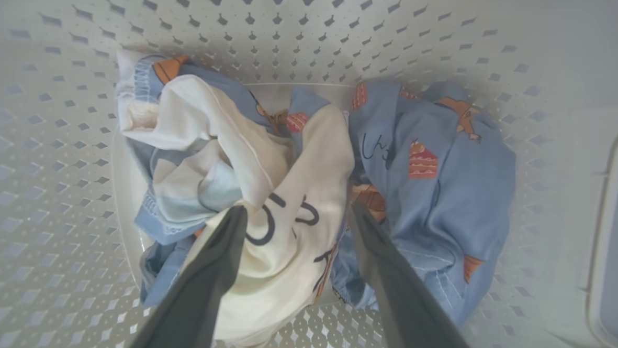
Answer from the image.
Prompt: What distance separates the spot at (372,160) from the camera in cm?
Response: Around 16.2cm.

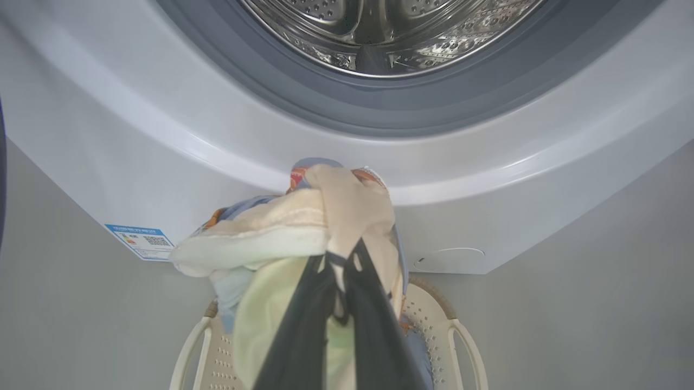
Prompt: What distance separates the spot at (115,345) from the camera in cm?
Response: Around 33.9cm.

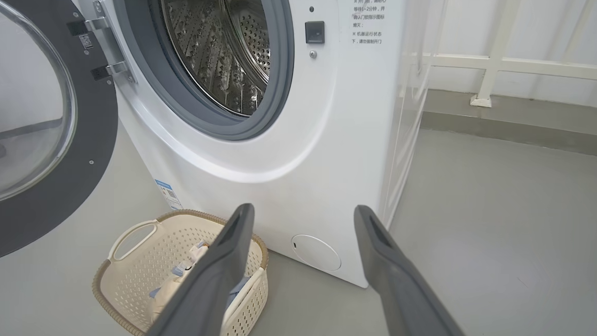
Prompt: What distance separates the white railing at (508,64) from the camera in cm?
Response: Around 80.6cm.

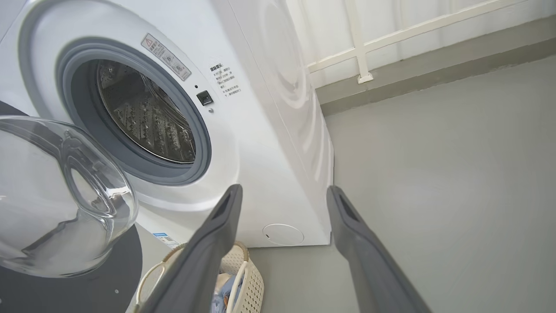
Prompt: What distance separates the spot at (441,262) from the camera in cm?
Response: Around 40.8cm.

